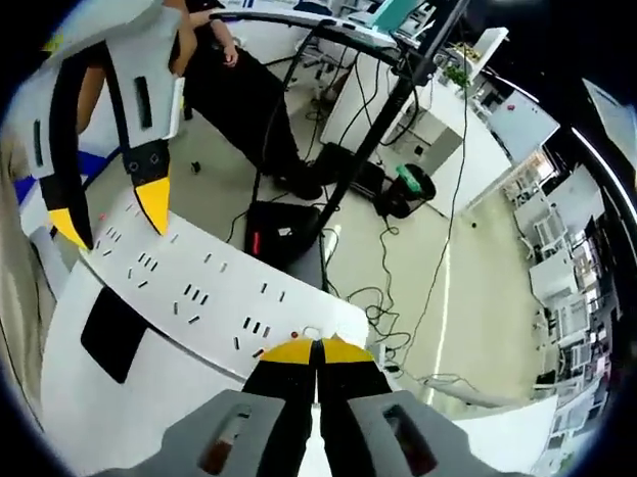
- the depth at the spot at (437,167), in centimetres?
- 130.6 centimetres or so.
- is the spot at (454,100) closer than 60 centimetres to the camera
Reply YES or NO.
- NO
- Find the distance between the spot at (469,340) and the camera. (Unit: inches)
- Looks like 43.5 inches.
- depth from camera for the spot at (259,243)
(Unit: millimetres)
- Maybe 917 millimetres.
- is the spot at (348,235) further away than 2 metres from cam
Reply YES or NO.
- NO
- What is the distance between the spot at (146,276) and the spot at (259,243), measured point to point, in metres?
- 0.828 metres
